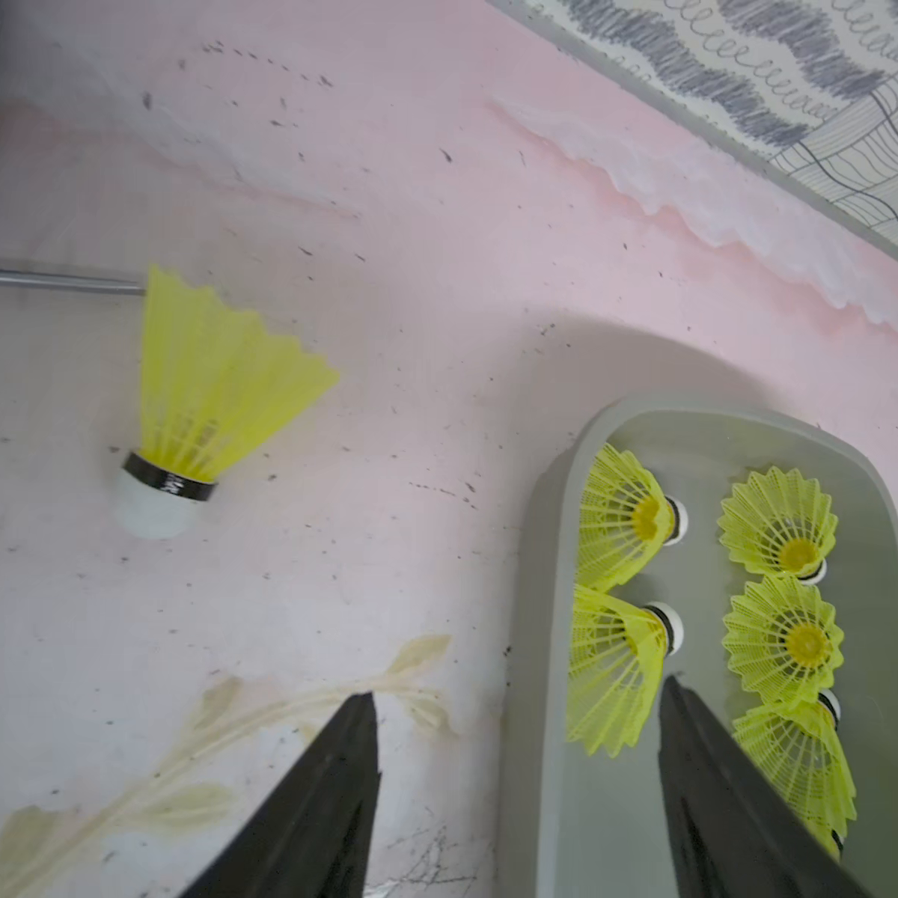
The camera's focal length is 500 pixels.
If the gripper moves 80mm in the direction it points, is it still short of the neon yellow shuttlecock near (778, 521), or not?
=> Yes.
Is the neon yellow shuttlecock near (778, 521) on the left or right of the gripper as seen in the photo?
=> Right.
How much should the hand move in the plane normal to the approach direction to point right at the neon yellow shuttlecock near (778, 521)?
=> 157mm to the right and 92mm down.
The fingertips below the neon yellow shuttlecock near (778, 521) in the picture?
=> Yes.
